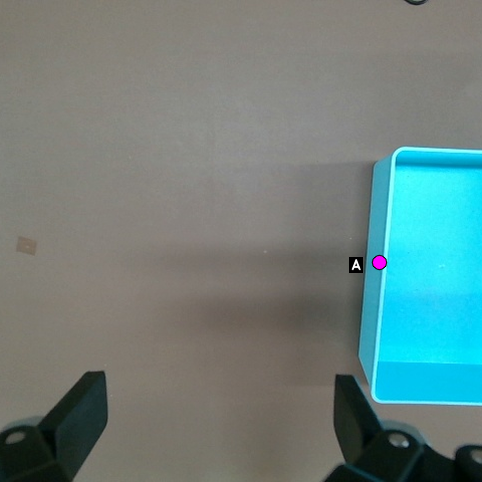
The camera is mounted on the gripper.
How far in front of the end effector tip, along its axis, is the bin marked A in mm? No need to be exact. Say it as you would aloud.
Three hundred twenty-five millimetres.
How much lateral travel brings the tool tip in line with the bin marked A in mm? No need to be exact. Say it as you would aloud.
Right: one hundred seventy-seven millimetres.
